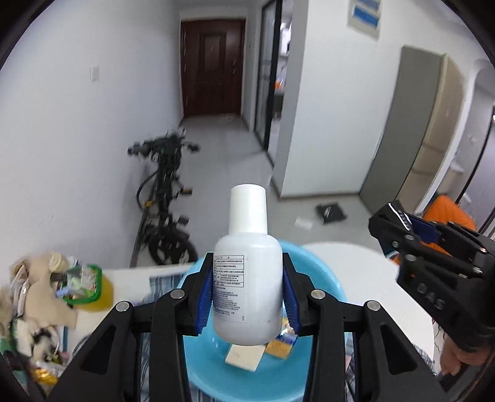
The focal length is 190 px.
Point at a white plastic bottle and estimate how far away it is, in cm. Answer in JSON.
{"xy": [246, 256], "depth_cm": 9.4}
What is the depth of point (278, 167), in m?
1.813
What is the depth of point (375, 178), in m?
1.637
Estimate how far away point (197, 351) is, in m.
0.259
